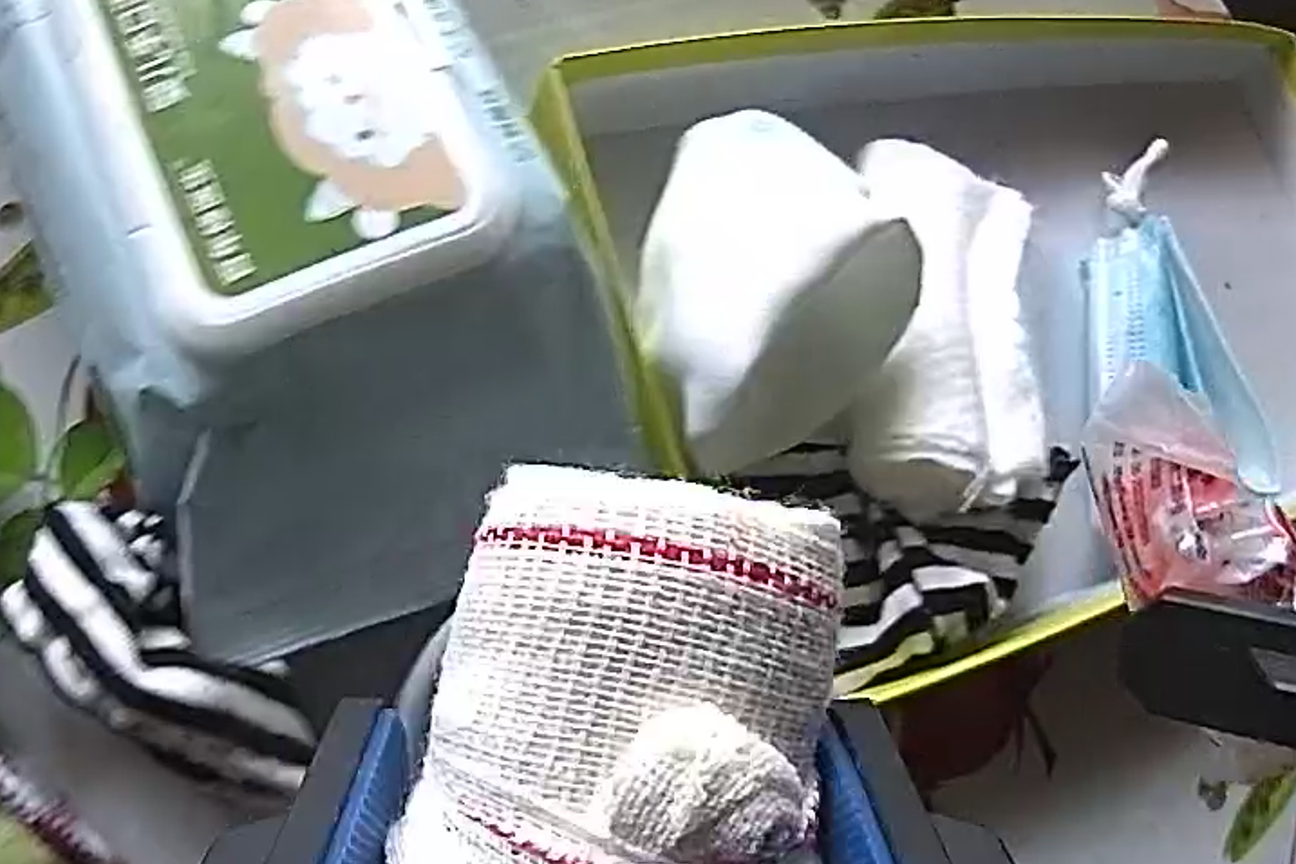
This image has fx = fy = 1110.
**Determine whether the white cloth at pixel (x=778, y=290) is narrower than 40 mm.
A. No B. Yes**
A. No

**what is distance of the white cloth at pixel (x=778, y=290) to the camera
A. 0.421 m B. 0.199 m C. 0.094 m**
B. 0.199 m

